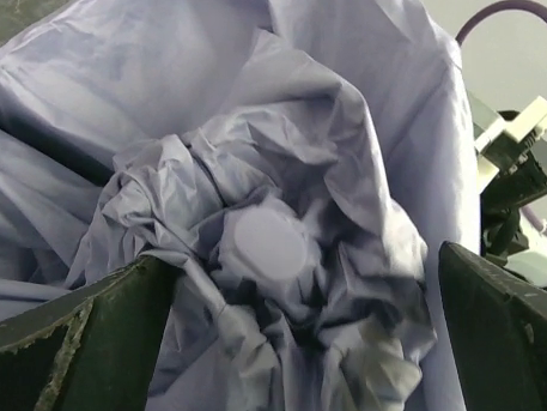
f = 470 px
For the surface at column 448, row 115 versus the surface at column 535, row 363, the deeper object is the surface at column 448, row 115.
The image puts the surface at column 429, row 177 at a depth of 151 mm.
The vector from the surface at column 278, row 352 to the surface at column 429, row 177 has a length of 73 mm.
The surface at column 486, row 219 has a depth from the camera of 371 mm.
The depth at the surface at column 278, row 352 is 135 mm.
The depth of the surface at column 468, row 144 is 146 mm.
